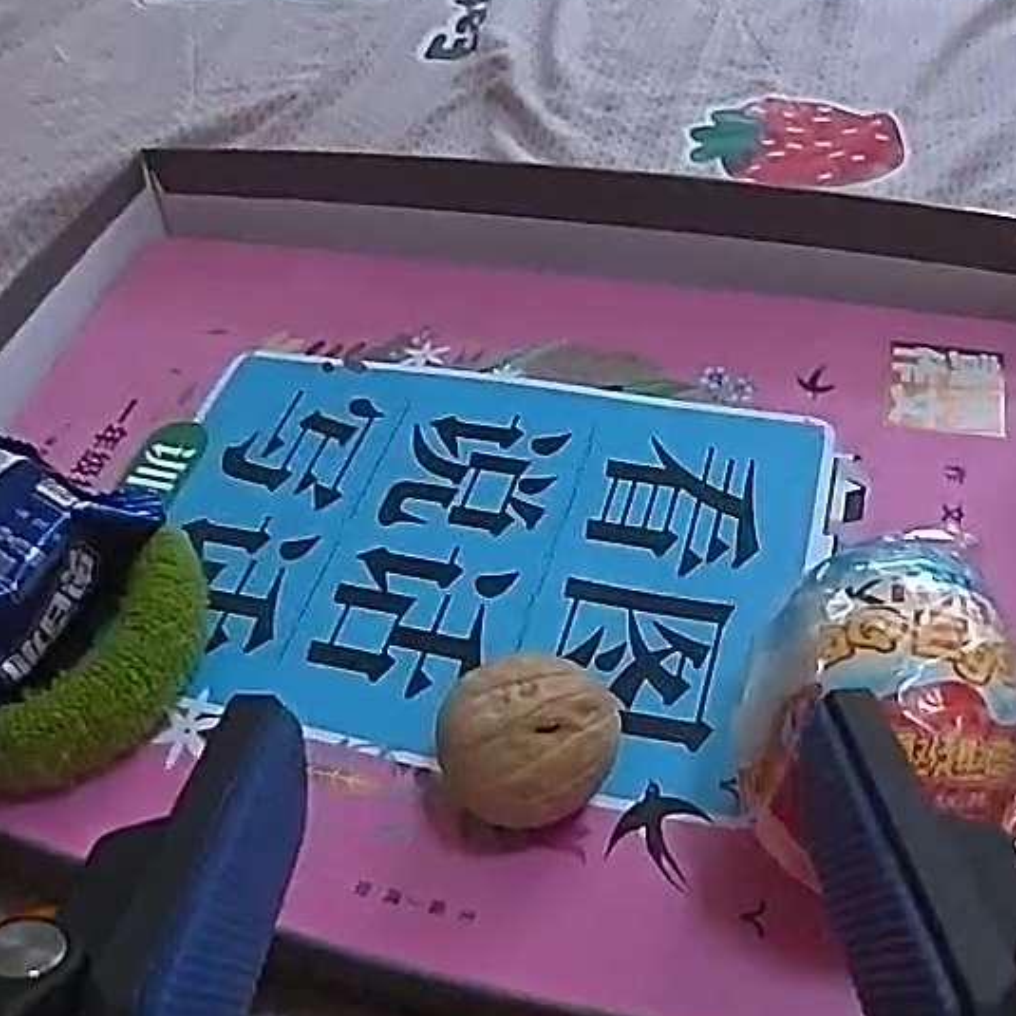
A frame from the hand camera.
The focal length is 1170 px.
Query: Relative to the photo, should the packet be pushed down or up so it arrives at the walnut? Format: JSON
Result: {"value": "down"}
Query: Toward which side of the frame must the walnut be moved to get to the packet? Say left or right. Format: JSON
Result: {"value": "left"}
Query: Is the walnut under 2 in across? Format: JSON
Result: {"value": true}
